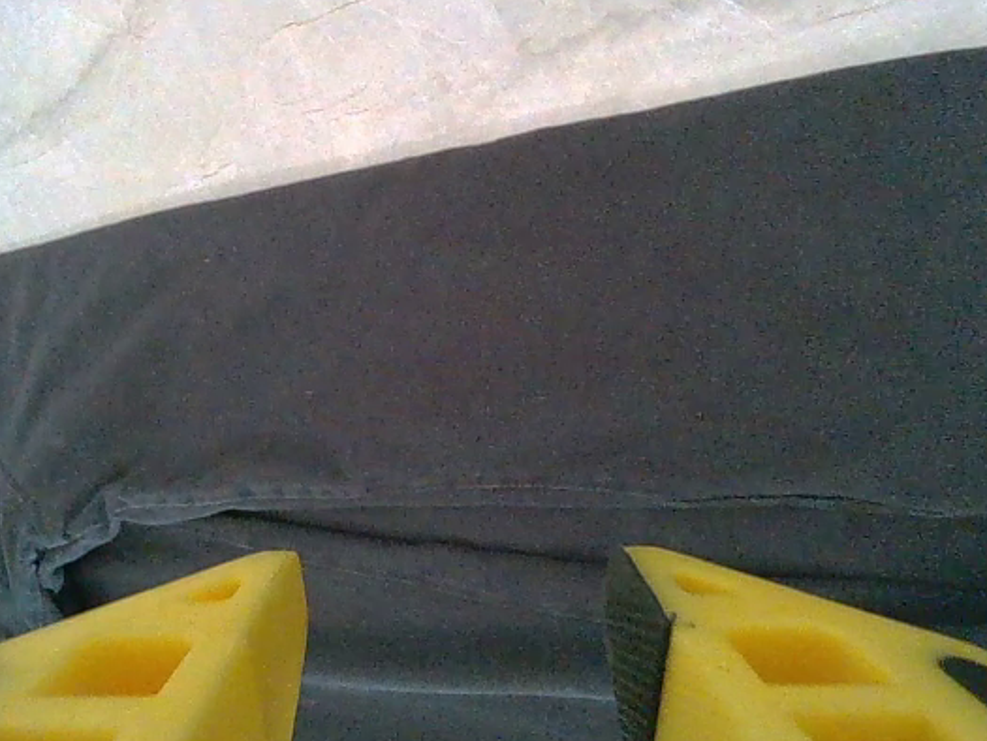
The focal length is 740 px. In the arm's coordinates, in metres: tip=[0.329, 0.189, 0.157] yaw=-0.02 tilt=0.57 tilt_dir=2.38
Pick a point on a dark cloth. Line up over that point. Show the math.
Dark cloth: at (737, 326)
Where the gripper would land: (655, 385)
Error right in the picture ~ 0.023 m
Error up in the picture ~ 0.018 m
Picture right, in the arm's axes = (cos(yaw), sin(yaw)) = (cos(-0.02), sin(-0.02)) = (1.000, -0.020)
Picture up, in the arm's axes = (-sin(yaw), cos(yaw)) = (0.020, 1.000)
Move = error right * picture right + error up * picture up = 0.023 * (1.000, -0.020) + 0.018 * (0.020, 1.000) = (0.023, 0.018) m
Goal = tip + move = (0.329, 0.189) + (0.023, 0.018) = (0.352, 0.207) m
Length of the move = sqrt(0.023**2 + 0.018**2) = 0.029 m
Lined up already (within 0.02 m)? 0.029 >= 0.02, so no
